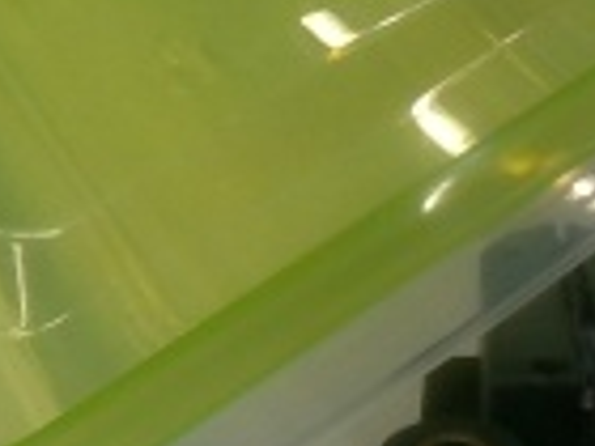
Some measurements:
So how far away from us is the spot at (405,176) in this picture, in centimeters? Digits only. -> 13.1
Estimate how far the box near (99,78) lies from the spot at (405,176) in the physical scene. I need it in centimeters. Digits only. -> 5.3
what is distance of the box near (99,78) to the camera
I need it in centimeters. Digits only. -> 15.2
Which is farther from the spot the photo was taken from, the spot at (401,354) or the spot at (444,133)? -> spot at (444,133)
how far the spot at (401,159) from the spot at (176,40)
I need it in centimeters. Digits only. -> 4.5
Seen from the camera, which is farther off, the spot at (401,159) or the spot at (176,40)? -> spot at (176,40)
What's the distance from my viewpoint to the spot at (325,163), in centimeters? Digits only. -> 13.4
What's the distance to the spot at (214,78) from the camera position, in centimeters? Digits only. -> 14.8
